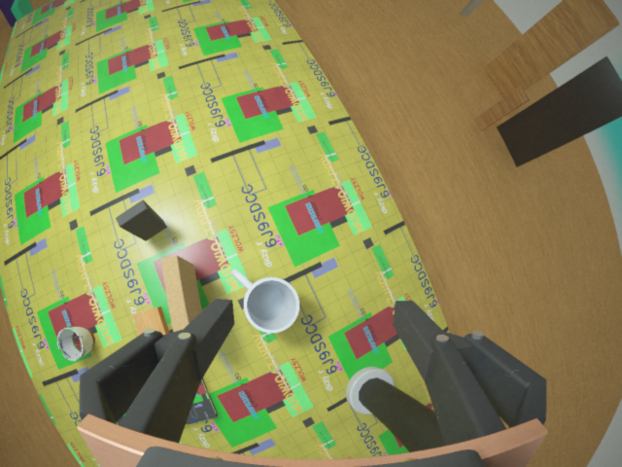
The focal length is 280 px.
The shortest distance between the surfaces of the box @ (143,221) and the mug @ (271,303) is 132 mm.
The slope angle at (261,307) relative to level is 0°.
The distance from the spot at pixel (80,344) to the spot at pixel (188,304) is 264 mm.
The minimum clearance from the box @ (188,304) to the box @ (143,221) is 68 mm.
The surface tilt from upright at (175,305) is 90°.
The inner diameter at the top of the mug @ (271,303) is 66 mm.
